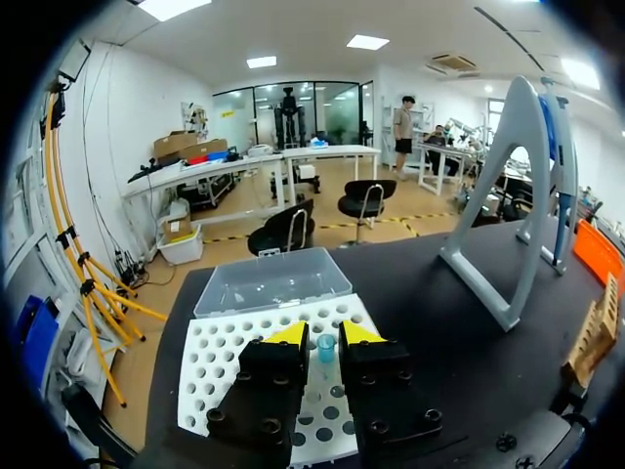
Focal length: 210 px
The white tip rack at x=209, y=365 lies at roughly 0.1 m from the camera.
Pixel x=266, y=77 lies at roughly 3.9 m from the camera.
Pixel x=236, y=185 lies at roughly 3.6 m from the camera.
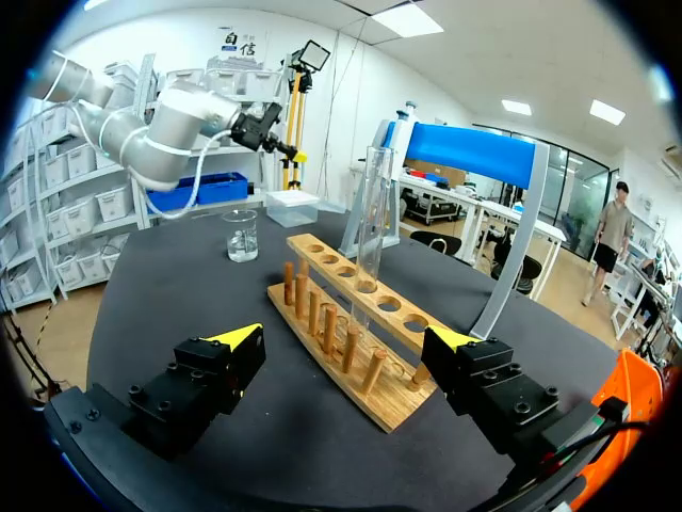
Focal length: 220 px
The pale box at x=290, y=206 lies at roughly 0.5 m from the camera.
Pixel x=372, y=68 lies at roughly 2.4 m from the camera.
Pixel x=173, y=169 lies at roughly 0.3 m from the camera.
